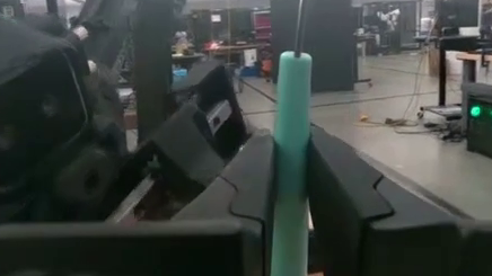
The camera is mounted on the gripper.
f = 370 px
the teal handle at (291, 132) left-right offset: 2 mm left
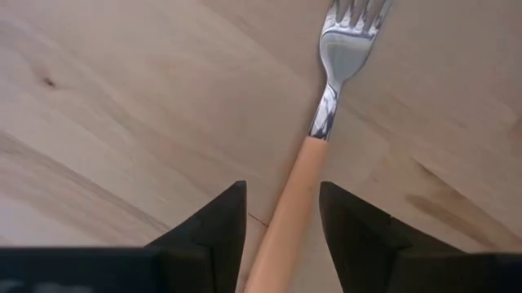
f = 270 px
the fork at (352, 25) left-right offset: 29 mm right
